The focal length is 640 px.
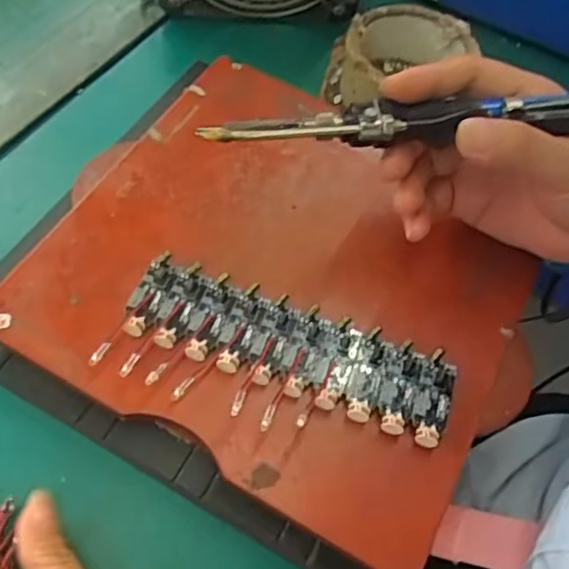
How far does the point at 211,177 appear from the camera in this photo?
358 mm

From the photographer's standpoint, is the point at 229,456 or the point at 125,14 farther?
the point at 125,14

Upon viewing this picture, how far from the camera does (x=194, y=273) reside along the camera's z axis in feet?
1.046

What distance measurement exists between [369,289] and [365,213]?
0.049 metres

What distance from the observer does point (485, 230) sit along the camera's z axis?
0.355m

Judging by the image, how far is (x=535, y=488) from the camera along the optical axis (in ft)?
1.349

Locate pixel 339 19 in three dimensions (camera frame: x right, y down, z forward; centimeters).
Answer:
(4.2, -20.5, 49.7)

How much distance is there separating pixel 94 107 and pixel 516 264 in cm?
28.7

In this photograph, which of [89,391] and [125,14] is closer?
[89,391]

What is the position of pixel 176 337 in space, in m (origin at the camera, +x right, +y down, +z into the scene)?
(-0.051, 0.025, 0.301)

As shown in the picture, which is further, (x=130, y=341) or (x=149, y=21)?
(x=149, y=21)

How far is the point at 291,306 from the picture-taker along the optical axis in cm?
31.9

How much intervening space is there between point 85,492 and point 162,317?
0.089 metres

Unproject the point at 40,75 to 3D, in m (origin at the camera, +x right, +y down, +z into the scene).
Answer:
(-0.166, -0.142, 0.429)

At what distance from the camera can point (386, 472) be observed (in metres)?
0.284

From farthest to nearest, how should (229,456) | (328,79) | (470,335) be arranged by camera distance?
(328,79) > (470,335) > (229,456)

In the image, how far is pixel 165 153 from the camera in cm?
36.3

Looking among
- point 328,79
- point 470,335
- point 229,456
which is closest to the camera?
point 229,456

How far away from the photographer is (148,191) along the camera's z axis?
35.0 centimetres

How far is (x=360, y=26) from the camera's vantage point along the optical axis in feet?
1.414

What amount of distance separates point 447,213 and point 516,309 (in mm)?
63

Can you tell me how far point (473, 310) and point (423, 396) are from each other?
0.196 feet

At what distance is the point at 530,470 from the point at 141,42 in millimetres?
402
